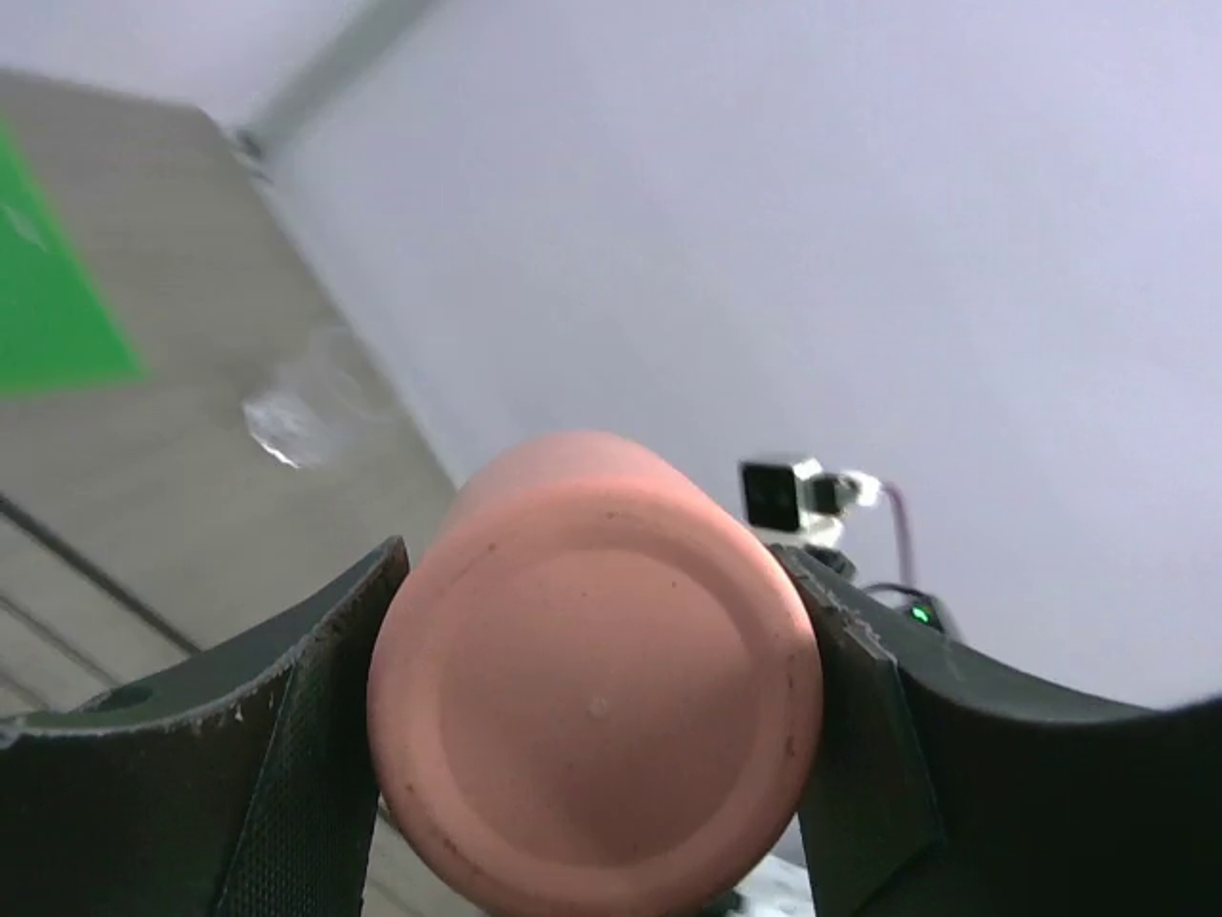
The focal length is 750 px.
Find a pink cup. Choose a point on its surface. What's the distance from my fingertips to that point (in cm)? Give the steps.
Where the fingertips would meet: at (596, 554), depth ≈ 14.9 cm
Pink cup: at (596, 679), depth ≈ 9.5 cm
Ahead = object depth − fingertip depth = 9.5 − 14.9 = -5.4 cm
Right of the fingertips ≈ 0.1 cm
Down from the fingertips ≈ 0.9 cm
Total distance = √(ahead² + right² + down²) = √((-5.4)² + 0.1² + 0.9²) = 5.5 cm
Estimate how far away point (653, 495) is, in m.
0.106
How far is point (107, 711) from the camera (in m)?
0.066
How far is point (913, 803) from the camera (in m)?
0.073
